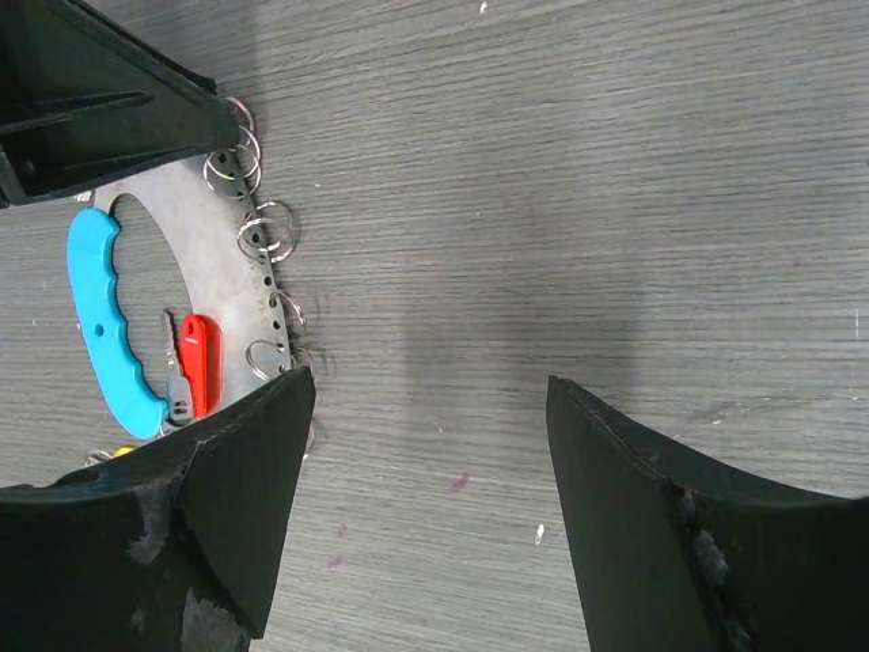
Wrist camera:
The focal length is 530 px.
**Question:** lateral offset of the point seen at (102,319) from the gripper fingers? Roughly is fine. Use a full sentence.
**Answer:** Seen from the wrist camera, the point seen at (102,319) is offset from the fingertips by 0.16 metres left.

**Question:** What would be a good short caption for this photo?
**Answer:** Gripper over a wooden-look table

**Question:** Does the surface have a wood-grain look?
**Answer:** Yes, it is grey with visible wood-like grain.

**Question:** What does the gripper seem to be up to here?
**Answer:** Possibly handling a ringed metal tool

